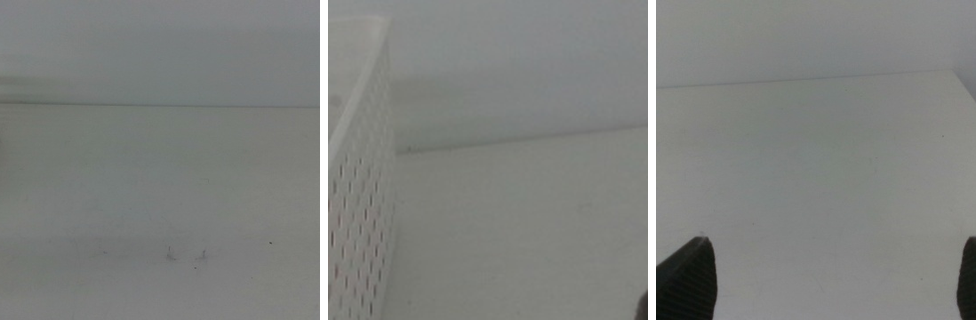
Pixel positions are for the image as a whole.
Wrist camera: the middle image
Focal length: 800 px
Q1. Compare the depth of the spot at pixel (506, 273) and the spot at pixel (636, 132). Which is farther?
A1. spot at pixel (636, 132)

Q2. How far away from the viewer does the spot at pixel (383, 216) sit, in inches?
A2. 17.9

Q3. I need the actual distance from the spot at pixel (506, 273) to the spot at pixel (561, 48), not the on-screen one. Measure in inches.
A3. 8.6

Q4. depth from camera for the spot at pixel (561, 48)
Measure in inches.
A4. 25.2

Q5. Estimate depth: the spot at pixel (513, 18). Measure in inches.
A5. 24.6

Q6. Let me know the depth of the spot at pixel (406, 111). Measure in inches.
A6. 25.7

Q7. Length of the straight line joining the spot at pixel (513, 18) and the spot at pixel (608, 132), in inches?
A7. 4.9

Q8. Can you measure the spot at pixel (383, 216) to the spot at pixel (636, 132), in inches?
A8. 11.0

